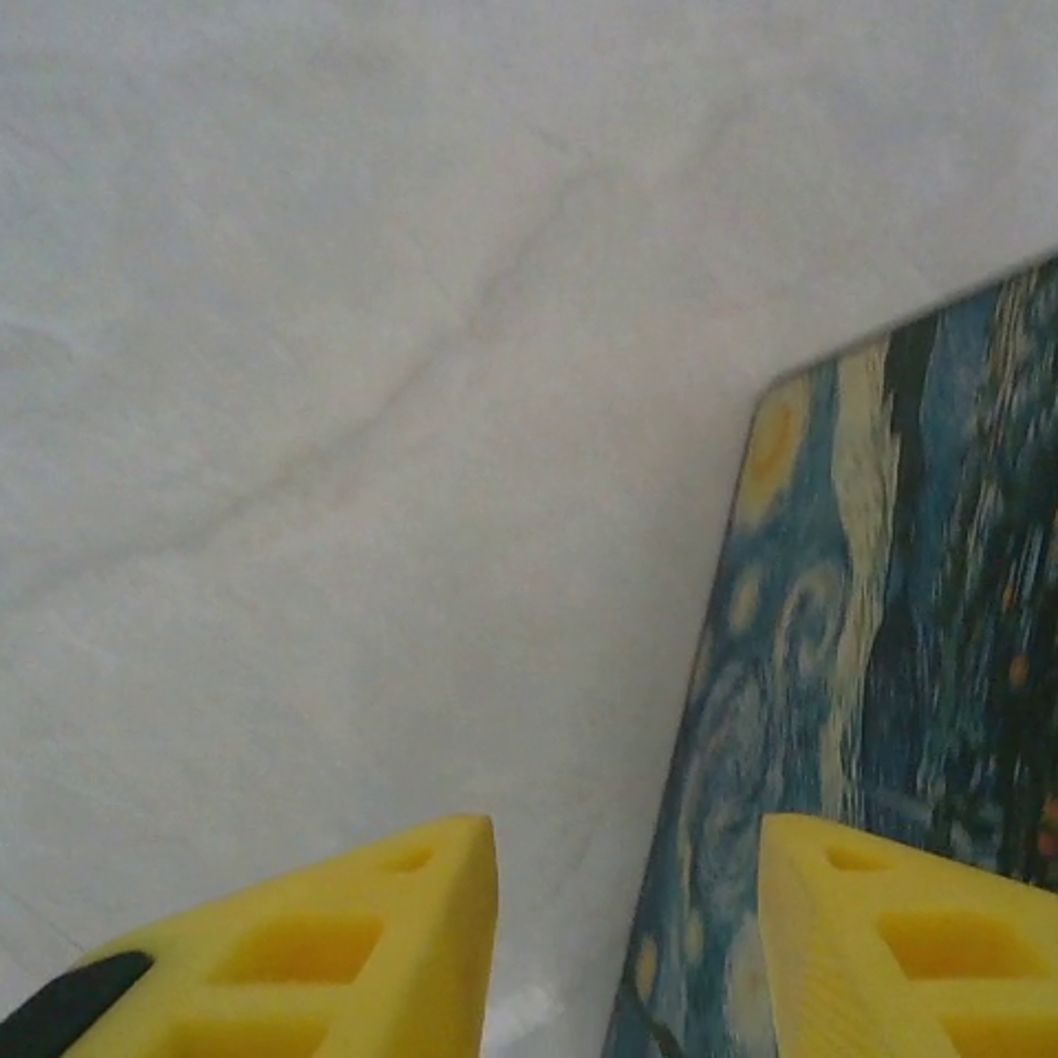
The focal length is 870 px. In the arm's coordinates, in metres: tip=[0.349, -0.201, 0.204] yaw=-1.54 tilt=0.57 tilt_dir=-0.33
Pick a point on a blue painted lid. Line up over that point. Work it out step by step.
Blue painted lid: at (944, 620)
Where the gripper would land: (495, 690)
Gap right in the picture ≈ 0.072 m
Gap up in the picture ≈ 0.024 m
Picture right, in the arm's axes = (cos(yaw), sin(yaw)) = (cos(-1.54), sin(-1.54)) = (0.031, -1.000)
Picture up, in the arm's axes = (-sin(yaw), cos(yaw)) = (1.000, 0.031)
Move = gap right · picture right + gap up · picture up = 0.072 · (0.031, -1.000) + 0.024 · (1.000, 0.031) = (0.026, -0.071) m
Target = tip + move = (0.349, -0.201) + (0.026, -0.071) = (0.375, -0.272) m
Length of the move = √(0.026² + (-0.071)²) = 0.076 m
Lined up before the move (within 0.02 m)? 0.076 ≥ 0.02, so no
